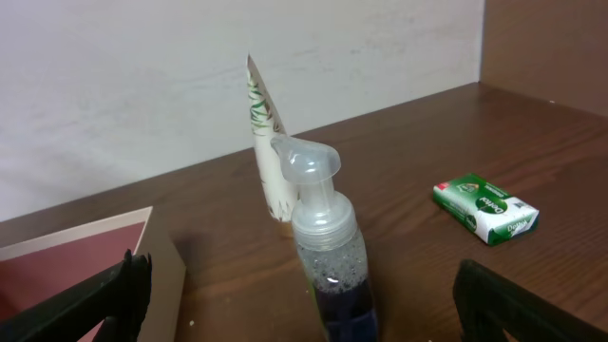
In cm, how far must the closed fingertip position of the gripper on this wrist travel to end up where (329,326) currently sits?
14.2

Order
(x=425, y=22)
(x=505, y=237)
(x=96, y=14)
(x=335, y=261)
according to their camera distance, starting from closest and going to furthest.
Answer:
(x=335, y=261) < (x=505, y=237) < (x=96, y=14) < (x=425, y=22)

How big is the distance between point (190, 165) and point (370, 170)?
1.182 ft

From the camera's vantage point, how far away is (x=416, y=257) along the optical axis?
0.305 meters

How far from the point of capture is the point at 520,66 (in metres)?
0.581

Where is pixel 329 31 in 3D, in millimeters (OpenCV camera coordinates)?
(52, -255, 569)

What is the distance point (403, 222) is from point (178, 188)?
383mm

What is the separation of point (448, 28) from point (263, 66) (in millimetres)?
389

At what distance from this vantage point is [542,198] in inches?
13.37

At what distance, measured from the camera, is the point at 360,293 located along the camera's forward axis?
0.201m

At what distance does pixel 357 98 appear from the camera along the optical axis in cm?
64.3

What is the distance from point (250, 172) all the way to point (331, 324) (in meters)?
0.358

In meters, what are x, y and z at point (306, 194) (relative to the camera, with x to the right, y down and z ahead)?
(0.003, 0.015, 0.184)

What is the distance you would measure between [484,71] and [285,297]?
0.652m

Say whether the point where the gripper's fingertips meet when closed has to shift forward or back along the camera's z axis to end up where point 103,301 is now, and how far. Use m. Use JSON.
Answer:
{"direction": "back", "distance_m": 0.021}

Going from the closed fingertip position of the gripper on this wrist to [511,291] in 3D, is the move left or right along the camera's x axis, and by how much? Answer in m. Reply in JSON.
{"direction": "right", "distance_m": 0.050}

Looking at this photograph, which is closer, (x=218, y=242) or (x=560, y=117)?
(x=218, y=242)

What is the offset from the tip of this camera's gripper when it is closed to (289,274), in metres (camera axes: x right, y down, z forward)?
(-0.012, 0.074, 0.227)

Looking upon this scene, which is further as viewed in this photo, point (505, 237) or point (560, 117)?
point (560, 117)

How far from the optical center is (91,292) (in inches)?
2.77

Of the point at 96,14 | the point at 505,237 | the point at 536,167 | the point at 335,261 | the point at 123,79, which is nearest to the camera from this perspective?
the point at 335,261

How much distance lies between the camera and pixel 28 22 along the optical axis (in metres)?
0.453

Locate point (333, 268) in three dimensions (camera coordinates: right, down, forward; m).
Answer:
(0.020, 0.060, 0.186)

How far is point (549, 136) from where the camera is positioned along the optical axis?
44.3 cm

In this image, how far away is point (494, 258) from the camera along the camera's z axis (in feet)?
0.938

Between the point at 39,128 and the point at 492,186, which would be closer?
the point at 492,186

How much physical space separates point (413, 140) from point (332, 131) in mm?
164
